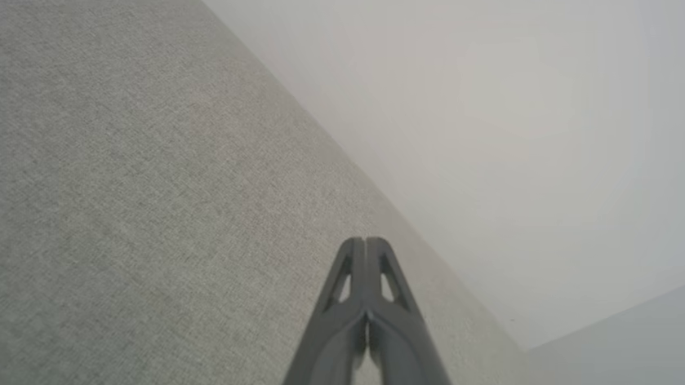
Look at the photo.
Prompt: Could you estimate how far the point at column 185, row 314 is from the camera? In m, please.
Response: 0.197 meters.

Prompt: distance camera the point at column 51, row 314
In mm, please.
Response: 161 millimeters.

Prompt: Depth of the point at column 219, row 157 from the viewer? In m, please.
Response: 0.272 meters.

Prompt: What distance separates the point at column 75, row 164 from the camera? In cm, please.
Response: 19.6 centimeters.

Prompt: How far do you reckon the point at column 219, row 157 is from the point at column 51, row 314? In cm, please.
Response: 13.6 centimeters.

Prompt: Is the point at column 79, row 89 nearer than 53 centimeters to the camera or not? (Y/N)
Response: Y.

